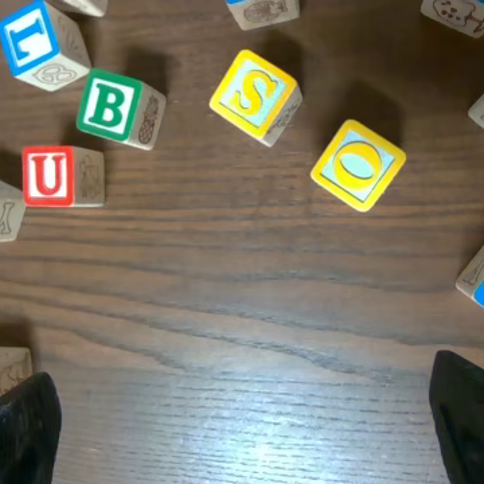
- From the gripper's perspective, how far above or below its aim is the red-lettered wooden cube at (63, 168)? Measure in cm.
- Up: 1.3 centimeters
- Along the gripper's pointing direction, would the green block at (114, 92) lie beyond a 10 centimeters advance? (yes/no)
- Yes
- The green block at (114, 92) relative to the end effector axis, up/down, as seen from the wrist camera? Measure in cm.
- Up: 4.9 centimeters
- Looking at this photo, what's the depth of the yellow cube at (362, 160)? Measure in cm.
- ~18.2 centimeters
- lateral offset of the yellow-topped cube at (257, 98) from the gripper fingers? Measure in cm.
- Right: 1.1 centimeters
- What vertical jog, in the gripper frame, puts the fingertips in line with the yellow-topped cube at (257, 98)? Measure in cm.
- Up: 4.8 centimeters
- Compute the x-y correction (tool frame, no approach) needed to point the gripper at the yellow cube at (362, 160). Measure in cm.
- Right: 5.4 centimeters, up: 2.6 centimeters
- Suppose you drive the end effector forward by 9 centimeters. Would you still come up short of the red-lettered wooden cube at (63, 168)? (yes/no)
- Yes
